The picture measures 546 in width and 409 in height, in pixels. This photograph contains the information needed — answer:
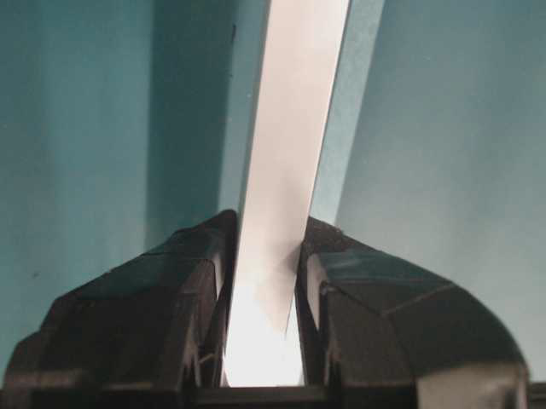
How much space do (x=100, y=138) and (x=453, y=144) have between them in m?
0.145

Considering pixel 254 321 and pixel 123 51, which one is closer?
pixel 254 321

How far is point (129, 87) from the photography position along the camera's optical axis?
0.211m

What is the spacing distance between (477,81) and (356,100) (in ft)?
0.156

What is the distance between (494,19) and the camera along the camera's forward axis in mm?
201

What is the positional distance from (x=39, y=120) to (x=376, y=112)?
0.135 meters

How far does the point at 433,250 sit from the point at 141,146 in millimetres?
135

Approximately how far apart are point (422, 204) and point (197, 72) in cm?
11.0

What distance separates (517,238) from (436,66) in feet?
0.288

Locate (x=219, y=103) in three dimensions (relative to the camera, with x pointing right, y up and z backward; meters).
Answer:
(-0.017, 0.039, -0.215)

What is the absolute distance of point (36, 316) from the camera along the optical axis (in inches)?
9.98

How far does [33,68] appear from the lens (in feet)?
0.676

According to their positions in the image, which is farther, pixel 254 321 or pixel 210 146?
pixel 210 146

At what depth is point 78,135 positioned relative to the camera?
219 mm

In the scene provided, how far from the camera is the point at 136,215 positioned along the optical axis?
0.772 ft

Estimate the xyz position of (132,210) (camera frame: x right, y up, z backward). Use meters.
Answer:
(-0.056, -0.004, -0.235)

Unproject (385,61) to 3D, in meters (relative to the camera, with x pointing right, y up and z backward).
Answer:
(0.047, 0.054, -0.210)

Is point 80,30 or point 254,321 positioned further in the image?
point 80,30

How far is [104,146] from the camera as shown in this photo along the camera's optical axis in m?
0.222

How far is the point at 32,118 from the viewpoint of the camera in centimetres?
21.4

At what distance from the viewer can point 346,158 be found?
226mm
